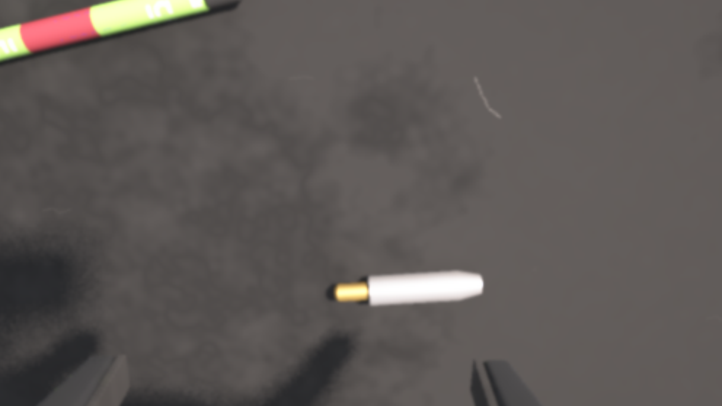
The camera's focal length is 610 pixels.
The pen at (x=76, y=26) appears at a camera distance of 0.165 m.
The plug at (x=412, y=288) appears at a camera distance of 0.188 m.
The surface at (x=290, y=264) appears at a camera distance of 0.195 m.
The surface at (x=638, y=339) appears at a camera distance of 0.205 m.
